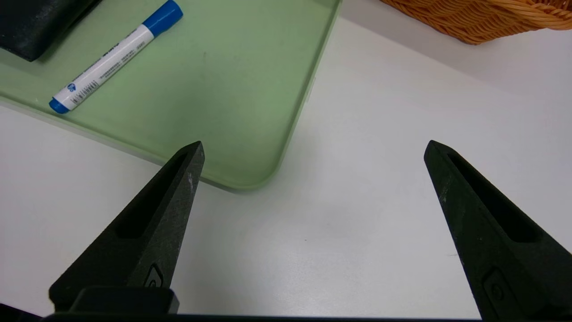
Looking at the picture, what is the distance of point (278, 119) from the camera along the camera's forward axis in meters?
0.281

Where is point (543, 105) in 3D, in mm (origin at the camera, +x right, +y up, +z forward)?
(301, 68, 339)

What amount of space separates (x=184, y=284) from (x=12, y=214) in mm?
148

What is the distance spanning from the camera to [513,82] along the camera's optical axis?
1.115 feet

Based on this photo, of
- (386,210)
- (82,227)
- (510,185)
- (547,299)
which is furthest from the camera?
(510,185)

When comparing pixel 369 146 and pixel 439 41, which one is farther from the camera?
pixel 439 41

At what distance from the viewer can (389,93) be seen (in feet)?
1.017

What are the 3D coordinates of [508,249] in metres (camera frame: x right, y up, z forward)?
(0.054, -0.021, 0.070)

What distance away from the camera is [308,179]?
0.275m

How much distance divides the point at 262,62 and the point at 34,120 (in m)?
0.209

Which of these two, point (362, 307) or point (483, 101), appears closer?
point (362, 307)

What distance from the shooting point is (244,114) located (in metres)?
0.276

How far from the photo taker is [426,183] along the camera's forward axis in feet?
0.961

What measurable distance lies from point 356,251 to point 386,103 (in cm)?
15.5

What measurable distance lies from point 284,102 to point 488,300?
0.777 feet

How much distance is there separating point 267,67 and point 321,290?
0.216 metres

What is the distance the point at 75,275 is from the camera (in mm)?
62

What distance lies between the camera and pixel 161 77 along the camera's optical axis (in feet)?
0.894

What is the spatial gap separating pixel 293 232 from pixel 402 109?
0.568 feet

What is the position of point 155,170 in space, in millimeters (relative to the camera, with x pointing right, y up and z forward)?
(-117, -6, 256)

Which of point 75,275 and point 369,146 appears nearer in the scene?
point 75,275

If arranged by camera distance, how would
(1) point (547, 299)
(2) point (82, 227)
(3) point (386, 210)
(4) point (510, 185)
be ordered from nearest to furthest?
(1) point (547, 299) → (2) point (82, 227) → (3) point (386, 210) → (4) point (510, 185)

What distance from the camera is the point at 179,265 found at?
241mm
